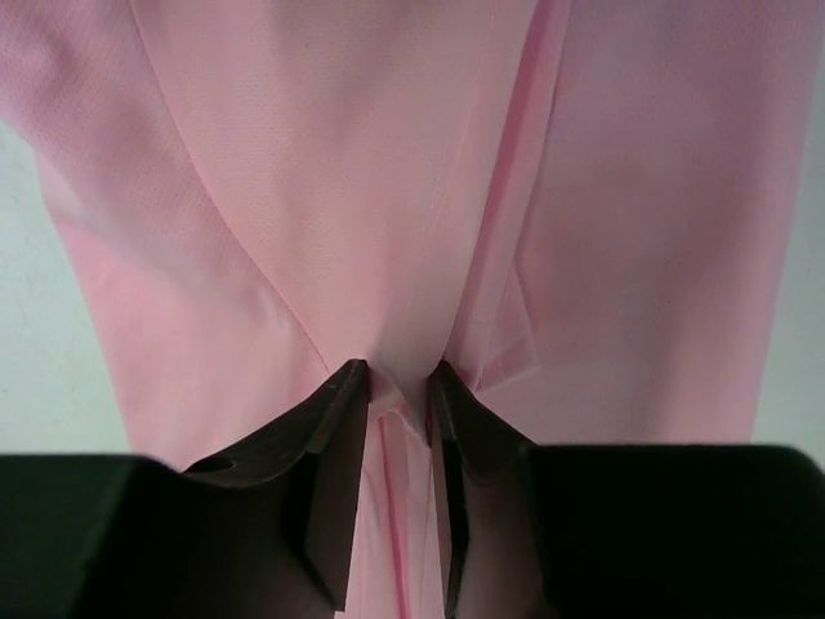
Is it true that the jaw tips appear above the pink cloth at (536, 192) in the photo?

No

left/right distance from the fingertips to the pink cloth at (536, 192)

39 mm to the right

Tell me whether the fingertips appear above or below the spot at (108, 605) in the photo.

Above

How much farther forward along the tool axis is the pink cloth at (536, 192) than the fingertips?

Roughly 33 mm

